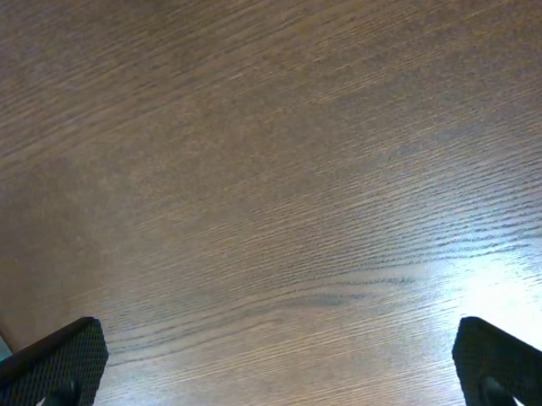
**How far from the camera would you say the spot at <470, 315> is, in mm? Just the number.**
254

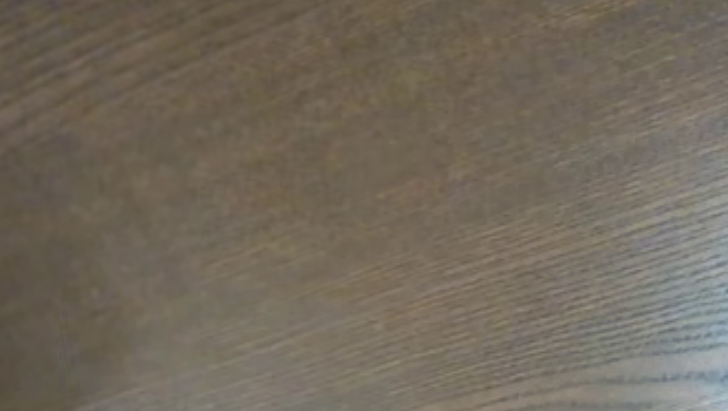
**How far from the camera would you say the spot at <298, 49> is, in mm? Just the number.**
243

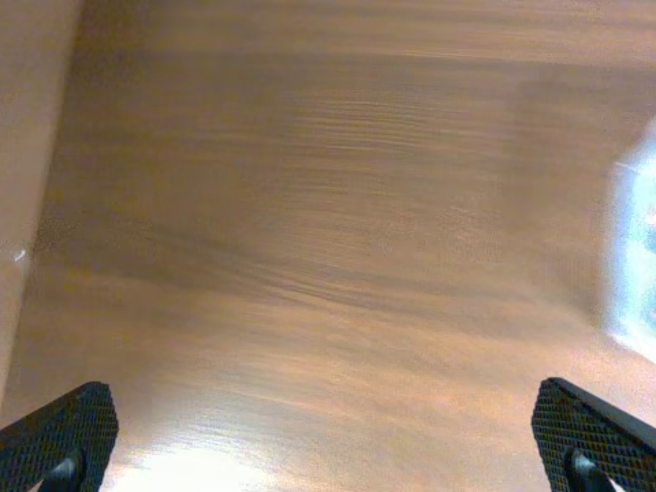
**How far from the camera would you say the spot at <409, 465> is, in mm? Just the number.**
423

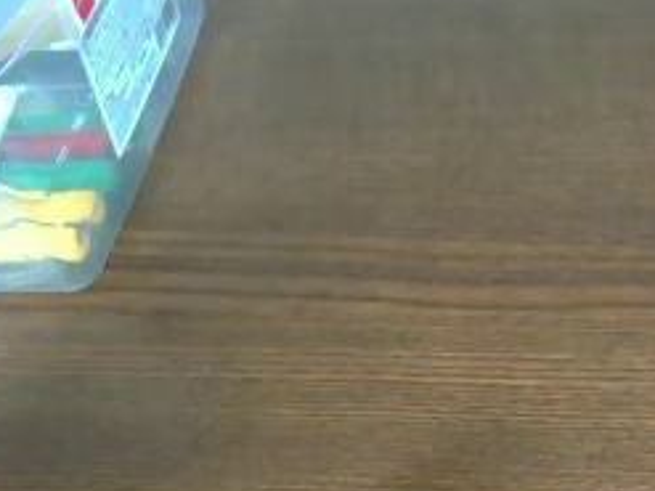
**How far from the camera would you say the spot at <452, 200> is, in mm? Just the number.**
293

